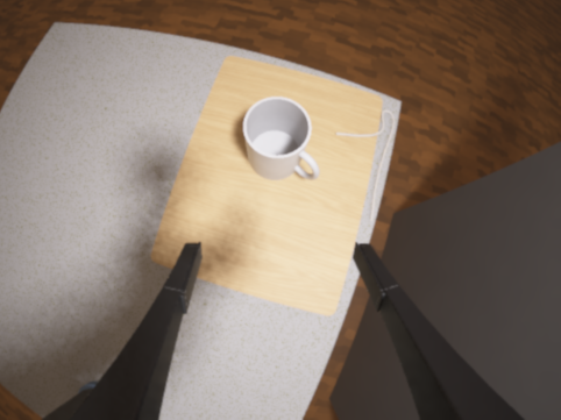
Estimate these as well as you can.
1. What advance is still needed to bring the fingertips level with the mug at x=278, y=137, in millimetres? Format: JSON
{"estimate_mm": 383}
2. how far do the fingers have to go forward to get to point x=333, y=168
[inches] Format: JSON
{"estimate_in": 14}
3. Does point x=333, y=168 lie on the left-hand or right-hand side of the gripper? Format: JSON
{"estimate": "right"}
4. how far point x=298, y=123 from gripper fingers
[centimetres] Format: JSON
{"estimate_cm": 33}
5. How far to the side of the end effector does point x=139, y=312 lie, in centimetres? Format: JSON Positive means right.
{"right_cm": -21}
